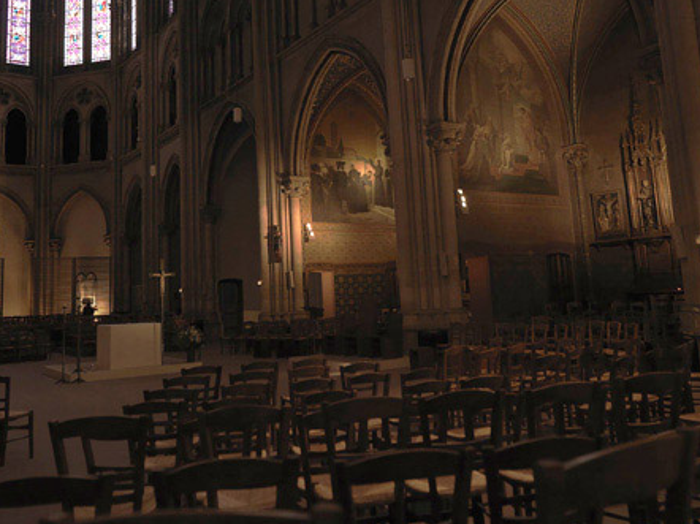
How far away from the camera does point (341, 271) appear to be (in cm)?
2276

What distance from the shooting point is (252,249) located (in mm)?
25760

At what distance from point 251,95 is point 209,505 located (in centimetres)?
2059

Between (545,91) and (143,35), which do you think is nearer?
(545,91)

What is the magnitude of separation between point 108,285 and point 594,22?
72.5ft

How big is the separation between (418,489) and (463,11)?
1299cm

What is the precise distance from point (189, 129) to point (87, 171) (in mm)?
8485

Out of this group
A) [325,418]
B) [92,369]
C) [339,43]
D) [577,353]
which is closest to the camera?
[325,418]

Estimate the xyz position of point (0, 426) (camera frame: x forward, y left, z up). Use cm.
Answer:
(707, 334, -156)

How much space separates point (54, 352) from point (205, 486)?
76.6 ft

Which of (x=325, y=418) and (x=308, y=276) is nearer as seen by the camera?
(x=325, y=418)

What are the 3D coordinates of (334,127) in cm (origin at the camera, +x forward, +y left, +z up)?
(2281, 48, 426)

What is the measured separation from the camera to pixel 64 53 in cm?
3243

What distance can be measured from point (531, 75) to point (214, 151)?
10840mm

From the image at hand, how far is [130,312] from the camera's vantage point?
29.8 metres

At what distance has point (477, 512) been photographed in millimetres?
3889

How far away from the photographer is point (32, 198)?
31621 mm

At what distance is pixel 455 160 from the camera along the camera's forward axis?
65.7 feet

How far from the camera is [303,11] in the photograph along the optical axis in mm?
20217

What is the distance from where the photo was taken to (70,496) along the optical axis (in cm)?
206

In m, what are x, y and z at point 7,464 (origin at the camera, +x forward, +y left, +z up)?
(7.14, 3.29, -1.93)

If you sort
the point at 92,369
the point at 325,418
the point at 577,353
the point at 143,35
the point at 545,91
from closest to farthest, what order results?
the point at 325,418 → the point at 577,353 → the point at 92,369 → the point at 545,91 → the point at 143,35

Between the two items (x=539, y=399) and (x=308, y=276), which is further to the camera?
(x=308, y=276)
